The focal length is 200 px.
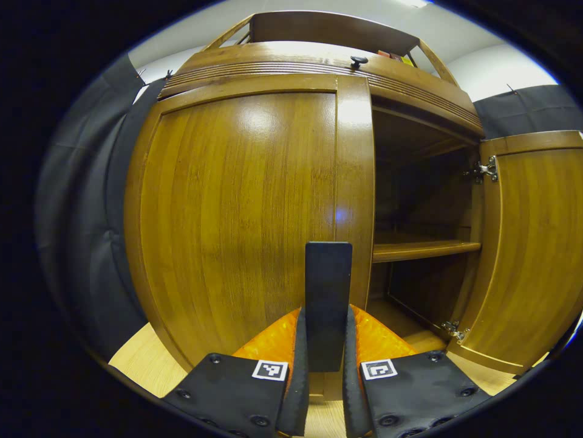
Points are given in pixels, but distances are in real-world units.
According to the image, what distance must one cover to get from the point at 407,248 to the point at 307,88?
27.5 cm

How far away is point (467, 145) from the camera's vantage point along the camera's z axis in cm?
23.2

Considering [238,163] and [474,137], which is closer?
[238,163]

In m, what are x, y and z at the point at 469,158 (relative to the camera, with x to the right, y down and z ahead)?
(0.341, -0.141, 0.242)

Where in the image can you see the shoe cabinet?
(323, 57)

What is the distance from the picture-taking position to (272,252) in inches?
7.26

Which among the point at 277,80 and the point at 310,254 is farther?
the point at 277,80

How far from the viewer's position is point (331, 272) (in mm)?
129

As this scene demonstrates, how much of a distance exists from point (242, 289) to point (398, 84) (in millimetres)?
382

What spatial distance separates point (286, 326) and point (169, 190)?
0.185m

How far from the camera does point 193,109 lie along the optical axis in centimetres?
17.5

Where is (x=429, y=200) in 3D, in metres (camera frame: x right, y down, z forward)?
(0.341, -0.055, 0.394)

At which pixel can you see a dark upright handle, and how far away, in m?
(328, 297), 0.127 m

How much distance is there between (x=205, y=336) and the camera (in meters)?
0.189

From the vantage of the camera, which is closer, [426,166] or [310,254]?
[310,254]

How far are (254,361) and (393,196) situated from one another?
607mm

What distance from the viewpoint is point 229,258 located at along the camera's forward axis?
18.3 centimetres

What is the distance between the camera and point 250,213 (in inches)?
7.20

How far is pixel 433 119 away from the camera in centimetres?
20.8
